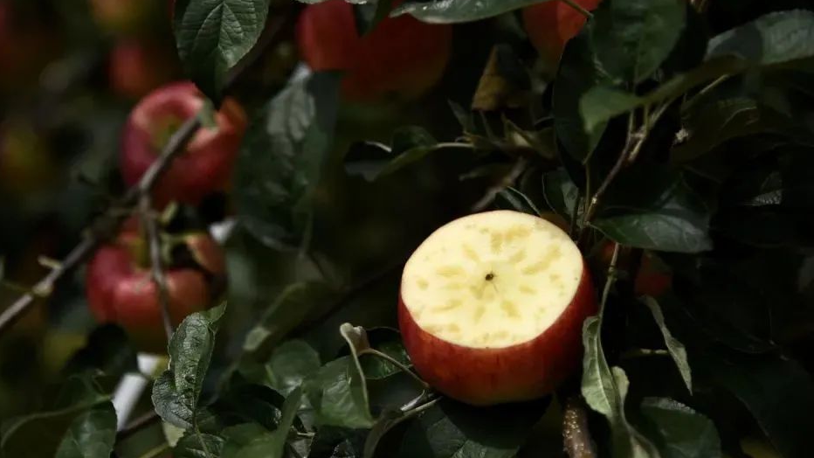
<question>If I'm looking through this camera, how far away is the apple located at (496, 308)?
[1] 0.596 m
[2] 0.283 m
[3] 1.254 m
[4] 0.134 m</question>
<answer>1</answer>
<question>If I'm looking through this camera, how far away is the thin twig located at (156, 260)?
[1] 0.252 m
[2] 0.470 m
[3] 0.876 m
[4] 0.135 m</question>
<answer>3</answer>
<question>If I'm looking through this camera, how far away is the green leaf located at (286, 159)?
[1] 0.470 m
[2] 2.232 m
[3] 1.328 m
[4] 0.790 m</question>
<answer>4</answer>
